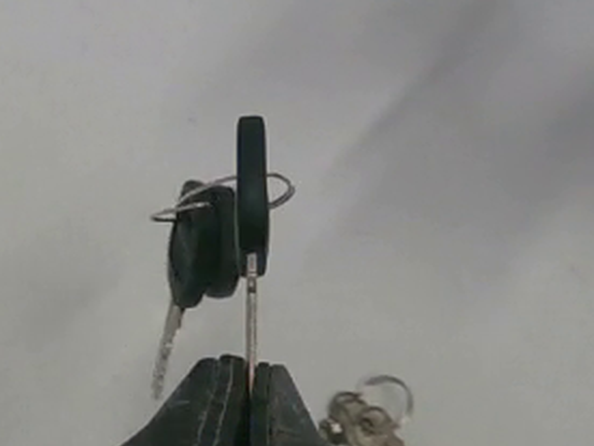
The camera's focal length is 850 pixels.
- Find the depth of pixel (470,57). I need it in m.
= 0.448
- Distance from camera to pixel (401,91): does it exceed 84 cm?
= Nope.
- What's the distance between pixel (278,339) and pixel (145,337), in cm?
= 5.2
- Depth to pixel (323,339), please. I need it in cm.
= 32.9
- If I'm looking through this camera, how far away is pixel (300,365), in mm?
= 320
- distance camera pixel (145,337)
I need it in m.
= 0.301
